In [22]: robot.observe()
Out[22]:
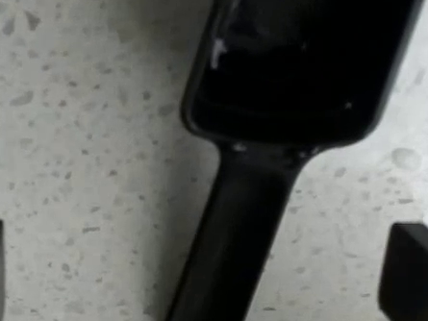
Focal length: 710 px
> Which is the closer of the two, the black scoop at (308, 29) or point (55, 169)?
black scoop at (308, 29)
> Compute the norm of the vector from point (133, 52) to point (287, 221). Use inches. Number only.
2.8
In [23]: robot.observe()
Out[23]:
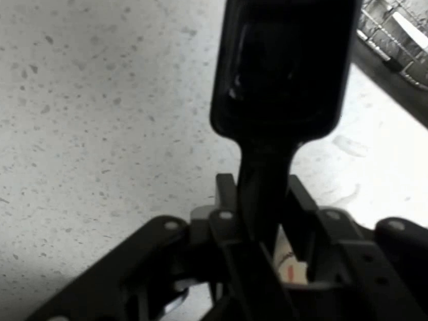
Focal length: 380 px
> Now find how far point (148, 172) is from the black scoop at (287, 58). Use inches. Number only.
4.6
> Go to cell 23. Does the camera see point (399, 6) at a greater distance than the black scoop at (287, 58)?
yes
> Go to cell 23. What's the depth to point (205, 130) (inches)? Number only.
8.0
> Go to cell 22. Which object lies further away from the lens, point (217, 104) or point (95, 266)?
point (95, 266)
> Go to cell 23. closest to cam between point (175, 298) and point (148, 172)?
point (175, 298)
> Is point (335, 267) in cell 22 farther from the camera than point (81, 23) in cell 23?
yes
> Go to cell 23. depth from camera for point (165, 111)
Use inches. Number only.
7.6
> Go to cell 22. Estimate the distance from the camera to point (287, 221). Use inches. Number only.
8.3
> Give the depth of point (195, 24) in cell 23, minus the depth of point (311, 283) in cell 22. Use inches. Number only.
-2.2
